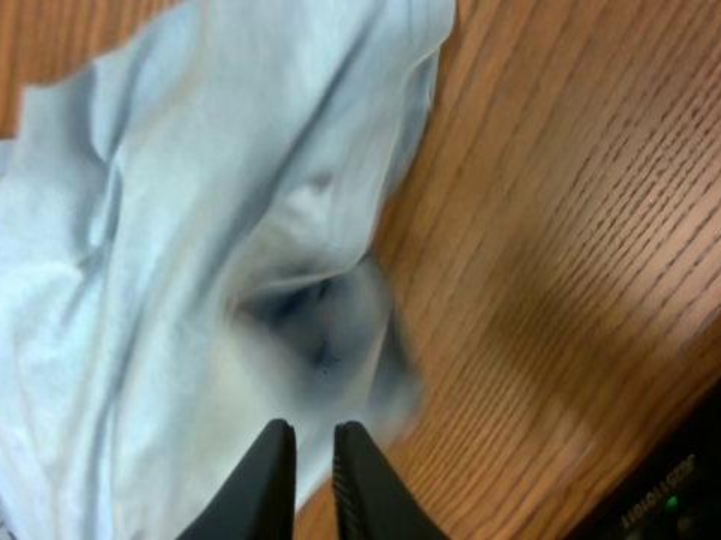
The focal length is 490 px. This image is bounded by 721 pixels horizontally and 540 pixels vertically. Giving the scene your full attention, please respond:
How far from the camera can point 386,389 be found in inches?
9.36

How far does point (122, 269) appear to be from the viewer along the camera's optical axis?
22.7 cm

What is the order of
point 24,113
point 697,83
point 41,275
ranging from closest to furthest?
point 697,83
point 24,113
point 41,275

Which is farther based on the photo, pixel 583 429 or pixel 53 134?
pixel 583 429

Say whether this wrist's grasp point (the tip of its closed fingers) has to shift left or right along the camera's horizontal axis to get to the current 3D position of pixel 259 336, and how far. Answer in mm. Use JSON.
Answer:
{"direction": "left", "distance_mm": 38}

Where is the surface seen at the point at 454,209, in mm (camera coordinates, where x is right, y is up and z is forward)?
(38, 25, 203)

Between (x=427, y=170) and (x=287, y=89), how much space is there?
0.211 ft

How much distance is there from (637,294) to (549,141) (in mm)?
74

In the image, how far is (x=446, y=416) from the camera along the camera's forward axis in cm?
24.3

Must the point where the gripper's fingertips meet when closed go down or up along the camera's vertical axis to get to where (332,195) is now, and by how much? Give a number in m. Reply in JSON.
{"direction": "up", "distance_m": 0.065}

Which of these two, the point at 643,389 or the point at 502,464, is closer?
the point at 643,389

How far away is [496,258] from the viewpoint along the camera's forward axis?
20.9cm

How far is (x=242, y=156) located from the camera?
0.661 feet

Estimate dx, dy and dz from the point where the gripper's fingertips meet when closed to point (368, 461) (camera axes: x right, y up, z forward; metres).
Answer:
(0.011, 0.006, -0.021)

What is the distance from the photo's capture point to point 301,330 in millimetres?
226

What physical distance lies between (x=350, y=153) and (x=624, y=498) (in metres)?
0.181

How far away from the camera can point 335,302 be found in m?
0.221

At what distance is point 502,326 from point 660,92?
0.105 m

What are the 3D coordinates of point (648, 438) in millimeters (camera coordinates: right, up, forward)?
(120, -71, 216)

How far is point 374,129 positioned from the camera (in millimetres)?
189

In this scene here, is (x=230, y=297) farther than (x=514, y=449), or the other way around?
(x=514, y=449)

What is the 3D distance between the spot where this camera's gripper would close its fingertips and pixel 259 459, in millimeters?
23

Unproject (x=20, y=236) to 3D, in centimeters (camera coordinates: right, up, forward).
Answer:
(-17.0, 1.7, 22.7)

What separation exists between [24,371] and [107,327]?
2.80 inches

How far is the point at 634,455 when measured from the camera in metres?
0.218

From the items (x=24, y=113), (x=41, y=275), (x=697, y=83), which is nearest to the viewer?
(x=697, y=83)

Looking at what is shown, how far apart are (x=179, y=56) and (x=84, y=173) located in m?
0.072
